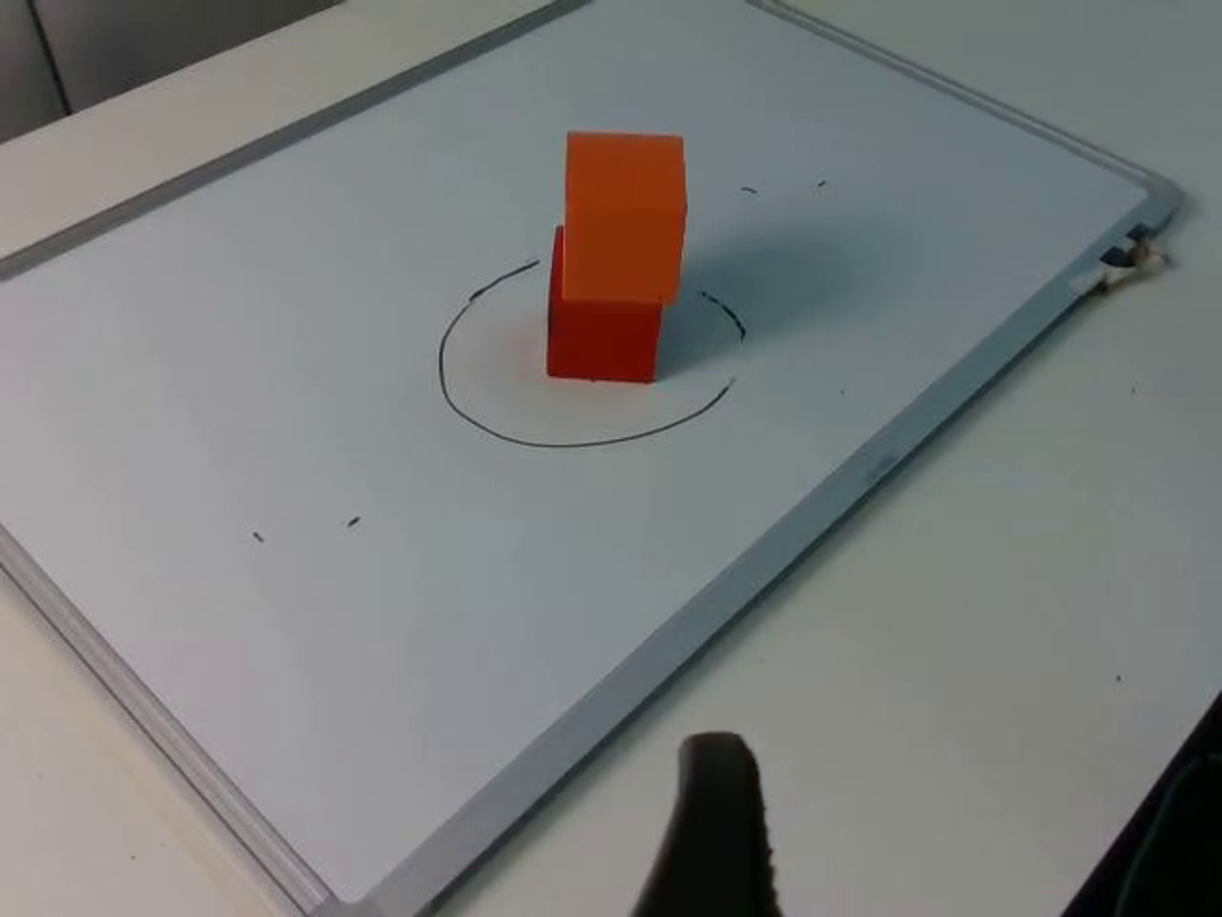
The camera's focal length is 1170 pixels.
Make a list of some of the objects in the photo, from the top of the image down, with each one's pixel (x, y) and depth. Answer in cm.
1. orange cube: [625, 193], 47.4 cm
2. whiteboard: [289, 455], 51.0 cm

